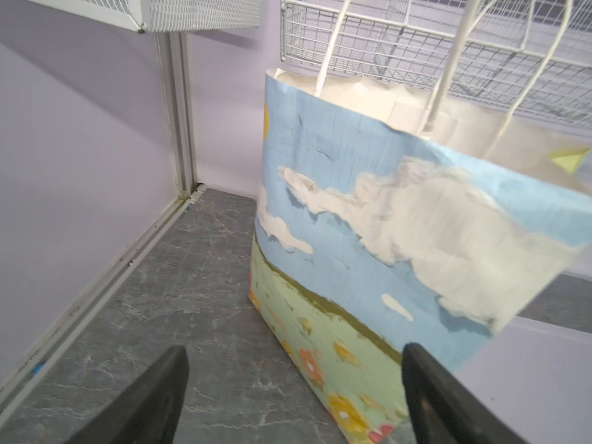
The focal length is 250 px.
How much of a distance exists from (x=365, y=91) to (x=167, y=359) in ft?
0.861

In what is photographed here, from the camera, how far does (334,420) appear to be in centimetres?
26.0

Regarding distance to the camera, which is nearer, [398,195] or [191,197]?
[398,195]

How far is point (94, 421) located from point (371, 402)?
199mm

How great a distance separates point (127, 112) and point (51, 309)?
270 millimetres

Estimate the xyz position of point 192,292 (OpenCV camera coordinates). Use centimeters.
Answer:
(-14.3, 9.0, 34.1)

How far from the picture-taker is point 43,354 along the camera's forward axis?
0.291 meters

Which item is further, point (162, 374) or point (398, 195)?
point (398, 195)

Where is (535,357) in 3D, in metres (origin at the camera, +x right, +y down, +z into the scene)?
(0.325, 0.173, 0.350)

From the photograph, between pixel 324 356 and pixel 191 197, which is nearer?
pixel 324 356

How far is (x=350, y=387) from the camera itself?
21.0 centimetres

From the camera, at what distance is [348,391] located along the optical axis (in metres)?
0.213

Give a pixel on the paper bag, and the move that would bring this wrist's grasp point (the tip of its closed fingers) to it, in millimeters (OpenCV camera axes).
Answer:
(390, 230), offset (55, -45, 44)

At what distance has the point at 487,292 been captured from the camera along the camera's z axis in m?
0.119

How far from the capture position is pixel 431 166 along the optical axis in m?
0.113

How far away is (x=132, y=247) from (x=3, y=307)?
16.5 centimetres

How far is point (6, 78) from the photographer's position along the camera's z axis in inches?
8.73

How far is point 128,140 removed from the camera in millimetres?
378
